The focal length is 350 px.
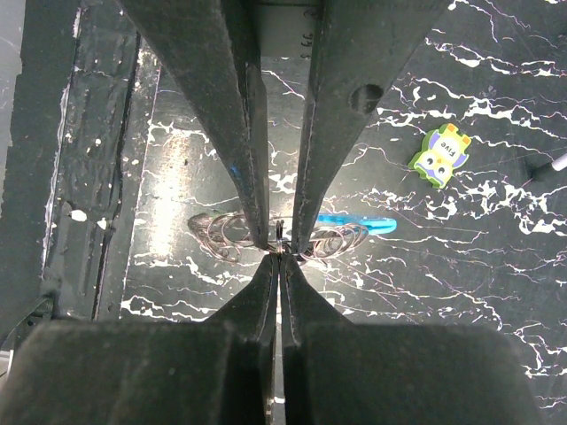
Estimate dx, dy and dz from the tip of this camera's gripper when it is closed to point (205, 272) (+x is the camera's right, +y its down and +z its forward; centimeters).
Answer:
(-9.6, 5.0, 28.1)

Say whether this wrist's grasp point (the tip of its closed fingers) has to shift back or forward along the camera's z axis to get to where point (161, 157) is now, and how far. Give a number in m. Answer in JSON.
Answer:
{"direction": "forward", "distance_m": 0.260}

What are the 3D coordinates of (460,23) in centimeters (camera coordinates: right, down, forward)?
(21.5, -23.5, 41.9)

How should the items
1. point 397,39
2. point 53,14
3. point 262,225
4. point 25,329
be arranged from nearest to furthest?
point 397,39
point 262,225
point 53,14
point 25,329

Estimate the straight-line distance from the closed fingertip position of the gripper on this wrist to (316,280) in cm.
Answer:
30.4

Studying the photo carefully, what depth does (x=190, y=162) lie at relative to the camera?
1.354 ft

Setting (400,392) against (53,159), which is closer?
(400,392)

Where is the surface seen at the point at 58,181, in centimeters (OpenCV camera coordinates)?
(-26.4, -4.0, 40.4)

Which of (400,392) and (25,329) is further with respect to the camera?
(25,329)

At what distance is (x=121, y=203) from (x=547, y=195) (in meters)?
0.546

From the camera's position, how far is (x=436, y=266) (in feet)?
1.494

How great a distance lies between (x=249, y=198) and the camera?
4.75 inches

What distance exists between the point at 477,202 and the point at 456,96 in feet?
0.453

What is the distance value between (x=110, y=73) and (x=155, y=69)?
5.1 centimetres

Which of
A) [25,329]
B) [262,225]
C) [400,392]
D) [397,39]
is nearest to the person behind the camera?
[400,392]

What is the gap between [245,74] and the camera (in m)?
0.086

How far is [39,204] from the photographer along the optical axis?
15.88 inches

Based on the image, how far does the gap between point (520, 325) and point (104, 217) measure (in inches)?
22.35

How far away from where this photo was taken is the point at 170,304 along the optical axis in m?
0.432

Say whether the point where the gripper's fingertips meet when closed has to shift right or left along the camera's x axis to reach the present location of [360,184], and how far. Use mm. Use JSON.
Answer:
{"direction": "right", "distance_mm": 96}

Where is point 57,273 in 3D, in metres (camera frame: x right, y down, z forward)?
(-0.275, 0.069, 0.418)

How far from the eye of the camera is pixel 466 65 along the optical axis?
426 millimetres

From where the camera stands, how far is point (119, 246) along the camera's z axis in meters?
0.422

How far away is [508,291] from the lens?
1.538ft

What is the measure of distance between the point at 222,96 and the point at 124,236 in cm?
38.3

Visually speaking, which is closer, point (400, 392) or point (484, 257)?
point (400, 392)

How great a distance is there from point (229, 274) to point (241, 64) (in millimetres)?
372
